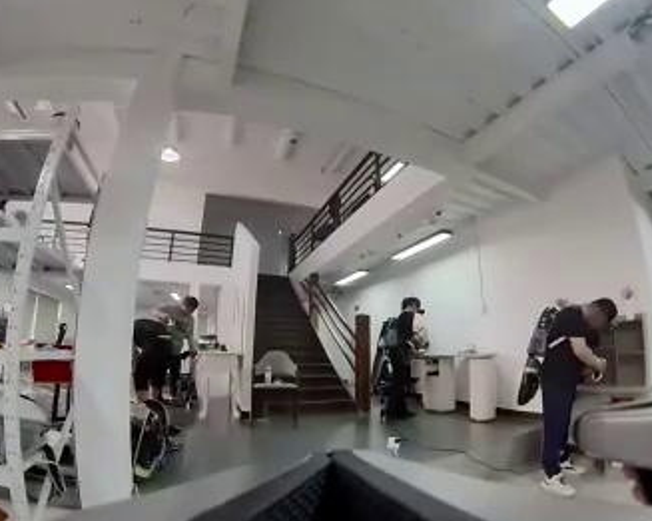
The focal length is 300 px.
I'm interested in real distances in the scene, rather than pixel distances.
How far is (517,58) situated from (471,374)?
2.78m

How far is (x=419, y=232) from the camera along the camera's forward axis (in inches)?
165.67

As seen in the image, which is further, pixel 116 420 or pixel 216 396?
pixel 216 396

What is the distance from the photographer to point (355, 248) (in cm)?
428.5

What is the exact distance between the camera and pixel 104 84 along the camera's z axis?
1.41 metres

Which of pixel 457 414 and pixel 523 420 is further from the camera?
pixel 457 414

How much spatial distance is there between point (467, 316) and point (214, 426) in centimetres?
310.8

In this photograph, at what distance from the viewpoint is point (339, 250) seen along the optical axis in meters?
4.40

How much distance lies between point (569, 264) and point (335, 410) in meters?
2.90

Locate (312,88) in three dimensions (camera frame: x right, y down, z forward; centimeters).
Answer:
(-8.7, -112.1, 187.5)

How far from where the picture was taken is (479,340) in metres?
3.26

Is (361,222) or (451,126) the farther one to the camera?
(361,222)

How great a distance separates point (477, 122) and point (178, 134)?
593.7 centimetres

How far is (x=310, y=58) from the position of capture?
5.459 ft

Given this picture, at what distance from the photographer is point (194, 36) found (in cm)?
145.3

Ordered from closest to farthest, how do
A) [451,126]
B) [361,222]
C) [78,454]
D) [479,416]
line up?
[78,454], [451,126], [479,416], [361,222]

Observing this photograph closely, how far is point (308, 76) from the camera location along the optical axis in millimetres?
1797

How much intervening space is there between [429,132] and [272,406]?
303.4cm

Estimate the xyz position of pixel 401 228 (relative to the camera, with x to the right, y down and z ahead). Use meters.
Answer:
(0.946, -0.411, 3.753)

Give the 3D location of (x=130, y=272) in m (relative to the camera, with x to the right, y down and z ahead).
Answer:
(-0.925, 0.034, 1.284)

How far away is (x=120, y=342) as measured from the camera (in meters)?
1.17

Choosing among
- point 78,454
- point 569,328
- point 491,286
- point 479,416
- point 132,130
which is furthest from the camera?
point 491,286

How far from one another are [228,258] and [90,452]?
563.2 centimetres
